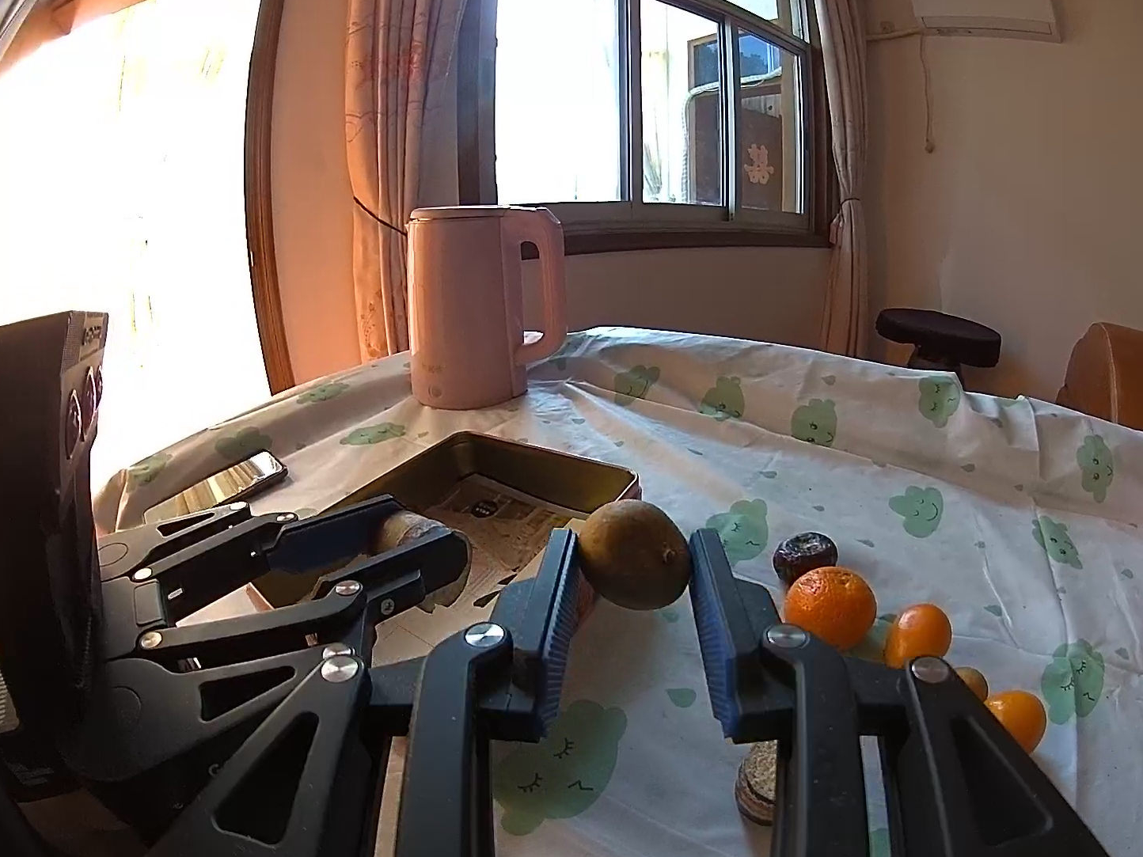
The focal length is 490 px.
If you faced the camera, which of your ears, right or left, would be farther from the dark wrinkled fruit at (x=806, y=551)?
Right
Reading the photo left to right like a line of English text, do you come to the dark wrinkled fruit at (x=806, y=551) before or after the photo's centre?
After
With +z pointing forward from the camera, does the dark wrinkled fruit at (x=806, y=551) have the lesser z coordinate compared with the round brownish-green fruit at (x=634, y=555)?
No
